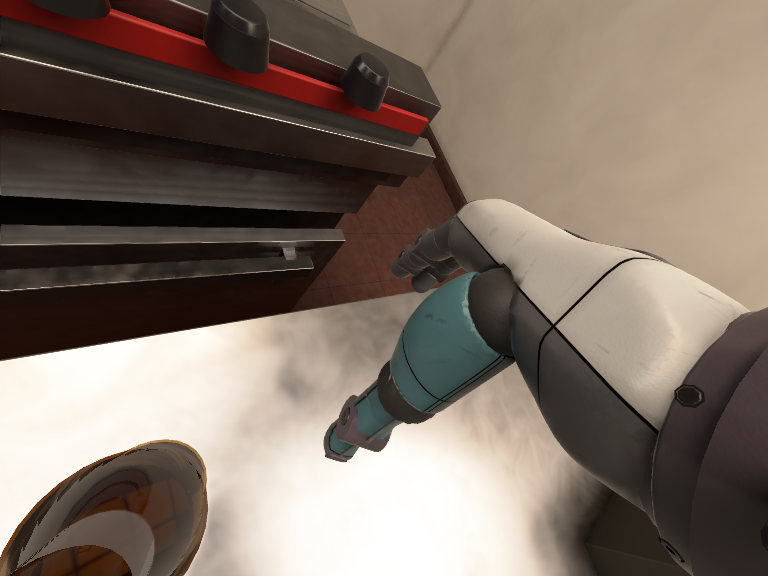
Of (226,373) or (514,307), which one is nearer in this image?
(514,307)

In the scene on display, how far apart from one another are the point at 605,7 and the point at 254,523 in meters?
2.322

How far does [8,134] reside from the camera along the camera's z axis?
26.5 cm

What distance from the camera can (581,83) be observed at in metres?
1.545

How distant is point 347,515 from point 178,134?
40.6 cm

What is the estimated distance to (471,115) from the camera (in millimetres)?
2078

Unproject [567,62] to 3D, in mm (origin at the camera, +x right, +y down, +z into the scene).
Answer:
(1008, -1239, 1584)

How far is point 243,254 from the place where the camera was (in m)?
0.531

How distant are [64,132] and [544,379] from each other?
0.428 m

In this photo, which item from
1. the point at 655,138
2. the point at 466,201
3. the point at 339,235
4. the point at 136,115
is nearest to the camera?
the point at 136,115

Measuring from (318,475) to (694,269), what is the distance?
1.800 m

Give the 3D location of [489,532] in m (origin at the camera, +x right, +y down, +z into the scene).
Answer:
(0.119, 0.275, 0.324)

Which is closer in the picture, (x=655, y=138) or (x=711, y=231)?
(x=711, y=231)

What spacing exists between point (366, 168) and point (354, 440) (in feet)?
1.296

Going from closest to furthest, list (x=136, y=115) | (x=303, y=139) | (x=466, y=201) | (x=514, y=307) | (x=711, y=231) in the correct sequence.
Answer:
(x=514, y=307) → (x=136, y=115) → (x=303, y=139) → (x=711, y=231) → (x=466, y=201)

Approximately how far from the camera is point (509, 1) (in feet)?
5.862

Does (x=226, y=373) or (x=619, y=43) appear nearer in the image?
(x=226, y=373)

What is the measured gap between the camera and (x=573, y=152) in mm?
1609

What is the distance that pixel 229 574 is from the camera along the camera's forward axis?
0.674 feet

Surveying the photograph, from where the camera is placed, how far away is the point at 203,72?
0.250 meters

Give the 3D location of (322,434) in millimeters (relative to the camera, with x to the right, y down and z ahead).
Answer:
(-59, 140, 276)

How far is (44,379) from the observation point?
0.198 metres

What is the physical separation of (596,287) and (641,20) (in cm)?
211.1
